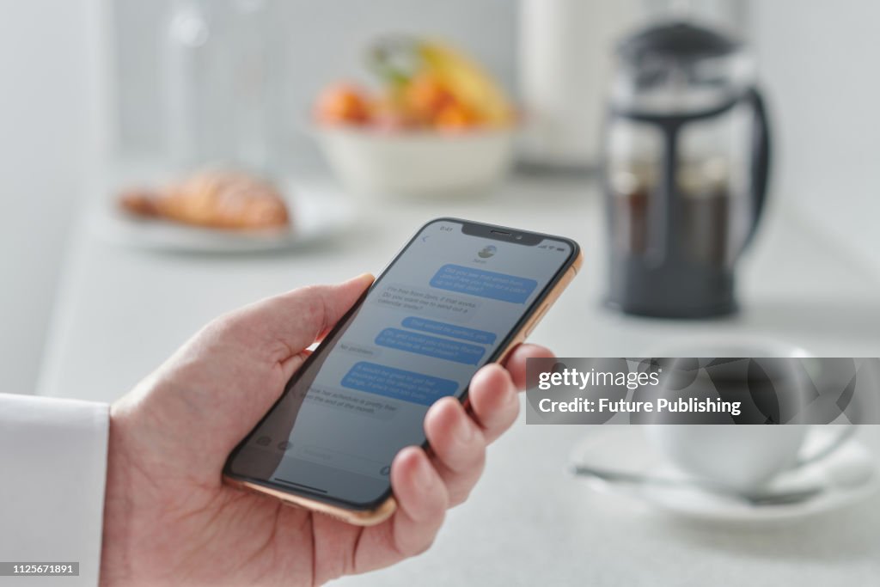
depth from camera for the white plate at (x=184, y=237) 1.28 m
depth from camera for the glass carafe 1.13 m
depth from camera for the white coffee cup 0.84 m
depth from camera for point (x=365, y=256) 1.29 m
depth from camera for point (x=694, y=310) 1.14 m
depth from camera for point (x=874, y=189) 1.24 m
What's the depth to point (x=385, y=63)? 1.51 m
